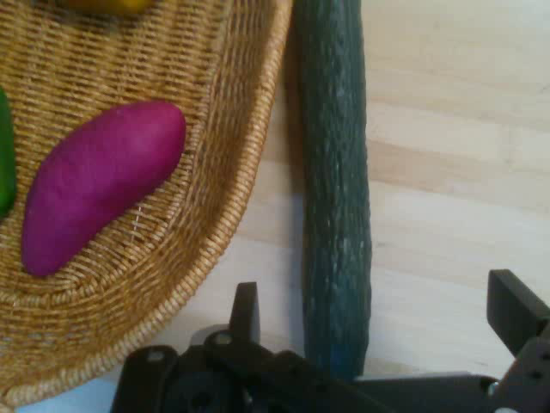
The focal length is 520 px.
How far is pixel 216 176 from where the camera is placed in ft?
0.94

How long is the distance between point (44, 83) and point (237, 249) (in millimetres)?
153

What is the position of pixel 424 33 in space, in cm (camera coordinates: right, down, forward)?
(8.8, -10.2, 31.2)

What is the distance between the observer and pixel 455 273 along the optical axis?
11.24 inches

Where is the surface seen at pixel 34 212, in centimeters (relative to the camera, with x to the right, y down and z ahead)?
(-11.8, 0.3, 25.7)

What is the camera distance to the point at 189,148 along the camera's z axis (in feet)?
0.97

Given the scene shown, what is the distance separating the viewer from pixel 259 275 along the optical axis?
28.7 cm

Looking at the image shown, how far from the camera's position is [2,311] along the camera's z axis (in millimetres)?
282

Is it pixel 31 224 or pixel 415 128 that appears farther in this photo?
pixel 415 128

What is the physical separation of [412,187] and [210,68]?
13.5 cm

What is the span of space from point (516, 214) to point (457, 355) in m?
0.08

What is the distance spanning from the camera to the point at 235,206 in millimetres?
220

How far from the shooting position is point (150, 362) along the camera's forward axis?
0.12 metres

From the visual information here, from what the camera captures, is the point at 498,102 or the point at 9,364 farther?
the point at 498,102

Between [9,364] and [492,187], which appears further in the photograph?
[492,187]

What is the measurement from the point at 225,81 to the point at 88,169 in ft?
0.31

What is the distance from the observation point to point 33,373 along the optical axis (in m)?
0.23

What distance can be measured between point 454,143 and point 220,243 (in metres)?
0.16

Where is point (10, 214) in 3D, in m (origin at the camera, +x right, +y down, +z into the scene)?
(-0.147, 0.005, 0.292)

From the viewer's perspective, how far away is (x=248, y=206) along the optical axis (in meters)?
0.29

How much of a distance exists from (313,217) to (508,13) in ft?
0.58
